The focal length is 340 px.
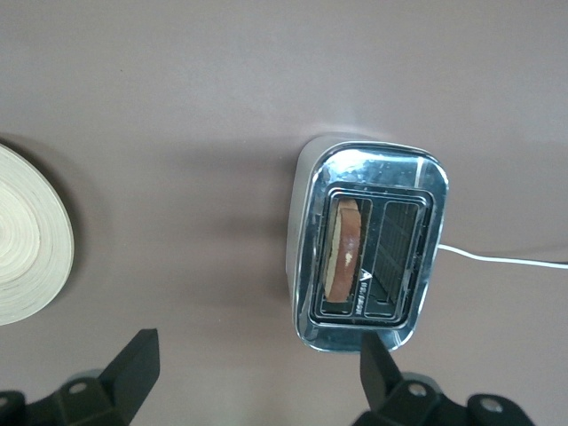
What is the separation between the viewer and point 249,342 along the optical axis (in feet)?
2.002

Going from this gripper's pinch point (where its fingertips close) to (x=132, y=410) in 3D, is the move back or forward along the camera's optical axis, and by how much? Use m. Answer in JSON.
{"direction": "back", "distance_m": 0.042}

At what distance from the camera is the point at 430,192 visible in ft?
1.192

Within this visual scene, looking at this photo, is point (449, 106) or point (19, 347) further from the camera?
point (19, 347)

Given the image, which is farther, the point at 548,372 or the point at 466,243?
the point at 548,372

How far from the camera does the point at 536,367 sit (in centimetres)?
65.7

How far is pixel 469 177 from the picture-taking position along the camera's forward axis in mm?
553

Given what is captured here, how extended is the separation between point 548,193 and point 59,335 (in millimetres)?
865

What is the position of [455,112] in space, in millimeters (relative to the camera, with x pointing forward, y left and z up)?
(525, -261, 157)

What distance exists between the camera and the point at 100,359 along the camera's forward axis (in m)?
0.604

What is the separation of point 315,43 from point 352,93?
89 millimetres

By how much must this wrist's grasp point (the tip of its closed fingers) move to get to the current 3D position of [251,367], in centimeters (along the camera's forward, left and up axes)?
(46.0, 5.2, -22.0)

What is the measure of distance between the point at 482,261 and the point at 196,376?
549 millimetres

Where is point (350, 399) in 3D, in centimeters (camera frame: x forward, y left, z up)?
(65.5, -12.3, -35.6)

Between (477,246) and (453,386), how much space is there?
0.288 metres

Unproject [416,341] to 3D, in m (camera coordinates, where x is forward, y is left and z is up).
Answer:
(0.628, -0.240, -0.234)

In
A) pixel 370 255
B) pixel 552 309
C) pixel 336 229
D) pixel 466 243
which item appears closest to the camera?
pixel 336 229

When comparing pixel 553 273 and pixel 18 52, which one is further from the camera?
pixel 553 273

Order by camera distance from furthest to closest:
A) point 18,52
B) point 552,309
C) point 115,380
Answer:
point 552,309
point 18,52
point 115,380

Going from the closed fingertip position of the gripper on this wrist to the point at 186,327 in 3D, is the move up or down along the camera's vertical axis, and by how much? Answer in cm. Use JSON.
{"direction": "down", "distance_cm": 13.6}

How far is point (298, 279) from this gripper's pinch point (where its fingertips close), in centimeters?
22.4

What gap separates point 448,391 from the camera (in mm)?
662

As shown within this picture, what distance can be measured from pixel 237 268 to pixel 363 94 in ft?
1.111

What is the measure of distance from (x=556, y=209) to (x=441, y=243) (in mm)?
201

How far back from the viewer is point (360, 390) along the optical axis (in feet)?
2.134

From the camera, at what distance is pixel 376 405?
0.123 metres

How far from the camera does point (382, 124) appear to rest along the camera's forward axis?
52.4cm
